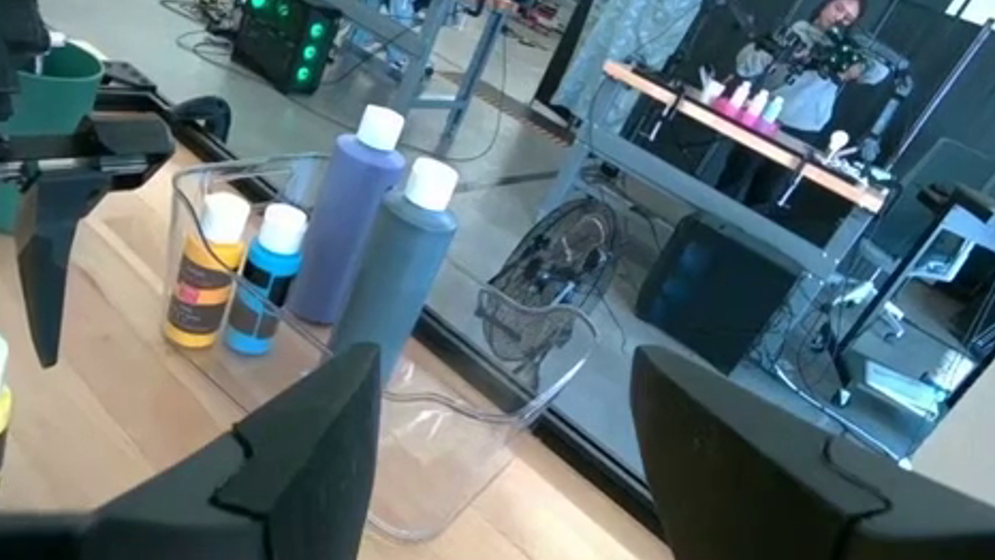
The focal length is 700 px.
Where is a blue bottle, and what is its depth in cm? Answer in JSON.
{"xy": [274, 251], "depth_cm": 42.5}
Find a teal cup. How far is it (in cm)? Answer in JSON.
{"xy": [56, 99], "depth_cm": 43.4}
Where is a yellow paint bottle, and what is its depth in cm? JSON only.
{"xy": [212, 257], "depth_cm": 41.4}
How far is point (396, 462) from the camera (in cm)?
43.1
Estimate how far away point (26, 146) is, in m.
0.281
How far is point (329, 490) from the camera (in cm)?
7.6
